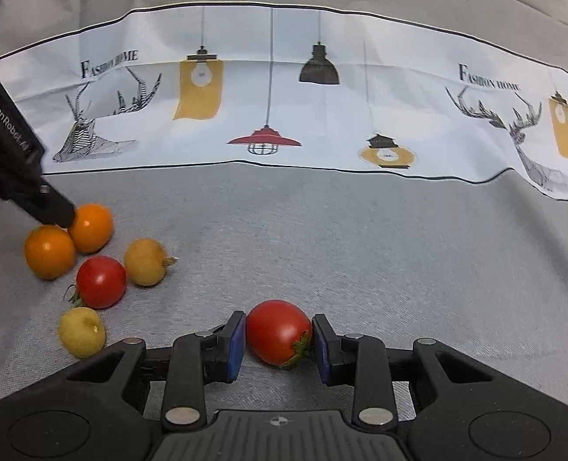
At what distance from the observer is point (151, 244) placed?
0.609 ft

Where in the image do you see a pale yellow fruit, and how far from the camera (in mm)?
[82, 330], 136 mm

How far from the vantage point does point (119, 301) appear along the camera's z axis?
0.172 m

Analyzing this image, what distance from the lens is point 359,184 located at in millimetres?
287

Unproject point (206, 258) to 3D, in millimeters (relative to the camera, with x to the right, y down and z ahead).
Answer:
(-49, 17, 205)

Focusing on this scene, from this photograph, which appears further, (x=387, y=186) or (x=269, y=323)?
(x=387, y=186)

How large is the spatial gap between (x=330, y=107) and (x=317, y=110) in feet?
0.062

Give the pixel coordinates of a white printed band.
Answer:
(283,103)

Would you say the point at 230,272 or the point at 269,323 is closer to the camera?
the point at 269,323

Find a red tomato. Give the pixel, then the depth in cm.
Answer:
(277, 332), 12.8 cm

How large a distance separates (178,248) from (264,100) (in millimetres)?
285

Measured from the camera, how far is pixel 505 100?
418 millimetres

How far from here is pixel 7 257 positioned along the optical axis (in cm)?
19.6

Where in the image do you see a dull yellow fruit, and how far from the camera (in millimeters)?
(146, 261), 178 millimeters

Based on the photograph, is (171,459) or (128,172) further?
(128,172)

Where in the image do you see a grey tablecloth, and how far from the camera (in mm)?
[371, 248], 216 mm

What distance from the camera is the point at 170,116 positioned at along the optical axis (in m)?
0.409

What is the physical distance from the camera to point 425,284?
7.39 inches

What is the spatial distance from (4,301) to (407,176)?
359 mm

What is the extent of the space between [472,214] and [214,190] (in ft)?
0.738

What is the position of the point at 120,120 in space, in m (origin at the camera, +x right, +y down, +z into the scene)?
(-0.224, -0.154, 0.395)

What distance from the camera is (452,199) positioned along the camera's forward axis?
0.272 meters
